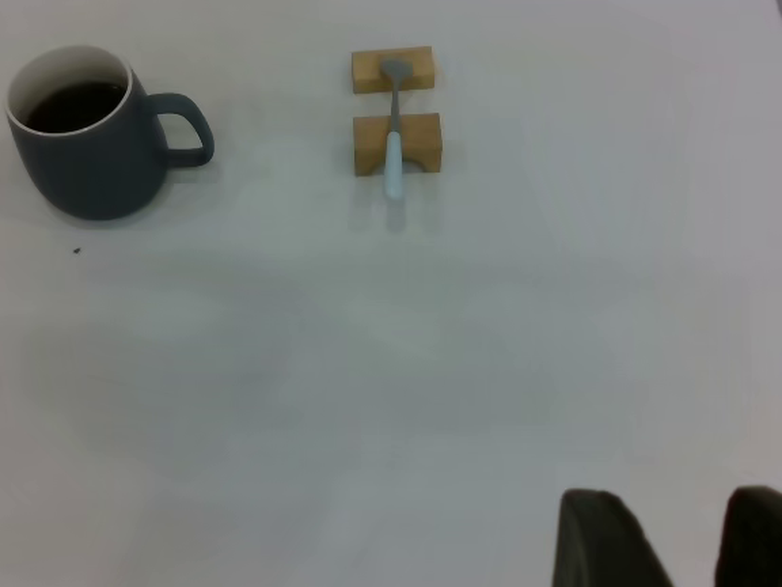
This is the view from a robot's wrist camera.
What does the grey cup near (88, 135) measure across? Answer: About 9.5 cm
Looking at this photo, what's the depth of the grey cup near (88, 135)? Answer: About 50.6 cm
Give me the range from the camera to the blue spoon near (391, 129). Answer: About 56.9 cm
